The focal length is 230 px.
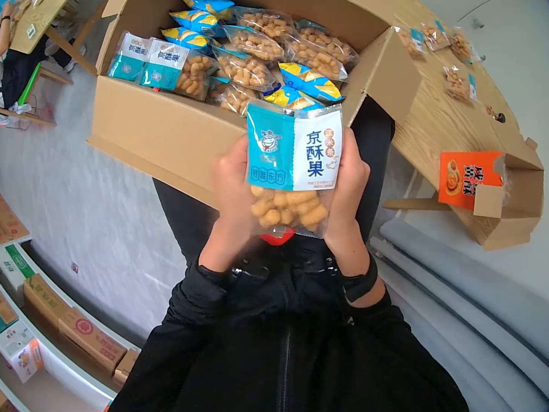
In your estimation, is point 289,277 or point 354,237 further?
point 289,277

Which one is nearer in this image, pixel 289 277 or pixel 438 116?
pixel 289 277

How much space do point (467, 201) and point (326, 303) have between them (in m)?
0.423

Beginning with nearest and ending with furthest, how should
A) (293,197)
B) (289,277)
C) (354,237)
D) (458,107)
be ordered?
(293,197) → (354,237) → (289,277) → (458,107)

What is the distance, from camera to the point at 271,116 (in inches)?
7.18

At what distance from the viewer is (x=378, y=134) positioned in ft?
1.140

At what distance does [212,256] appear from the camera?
0.246 m

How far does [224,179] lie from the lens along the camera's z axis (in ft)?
0.672

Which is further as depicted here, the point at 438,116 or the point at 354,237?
the point at 438,116

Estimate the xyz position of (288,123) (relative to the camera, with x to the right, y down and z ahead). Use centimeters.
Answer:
(1.2, -7.0, 18.9)

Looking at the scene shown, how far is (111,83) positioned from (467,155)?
73.4 cm

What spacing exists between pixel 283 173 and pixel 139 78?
0.319 meters

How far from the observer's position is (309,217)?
213mm

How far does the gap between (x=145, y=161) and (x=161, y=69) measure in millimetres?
158

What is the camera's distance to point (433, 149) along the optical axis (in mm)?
493

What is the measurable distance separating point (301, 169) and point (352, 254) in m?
0.123

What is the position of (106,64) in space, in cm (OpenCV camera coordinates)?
(-27.7, -24.1, 25.8)

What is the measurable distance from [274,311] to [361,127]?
0.296 metres

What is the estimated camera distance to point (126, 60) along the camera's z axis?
282 mm

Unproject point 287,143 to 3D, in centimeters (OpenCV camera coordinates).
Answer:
(1.1, -5.2, 18.7)

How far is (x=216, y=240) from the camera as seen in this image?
243 mm

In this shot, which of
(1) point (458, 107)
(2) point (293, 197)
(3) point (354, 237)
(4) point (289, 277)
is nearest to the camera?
(2) point (293, 197)

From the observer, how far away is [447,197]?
484 millimetres
